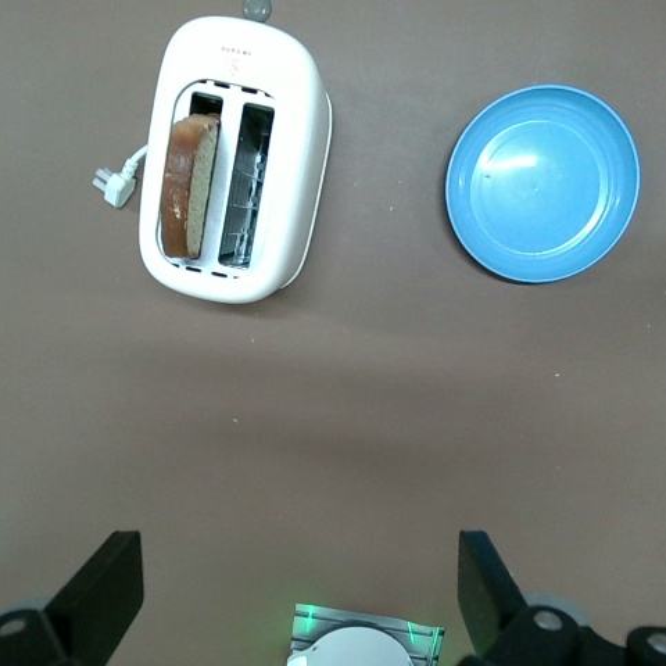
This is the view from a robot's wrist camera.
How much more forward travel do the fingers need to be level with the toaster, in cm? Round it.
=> Approx. 27 centimetres
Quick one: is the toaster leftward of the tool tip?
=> Yes
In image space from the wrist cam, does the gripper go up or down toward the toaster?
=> Up
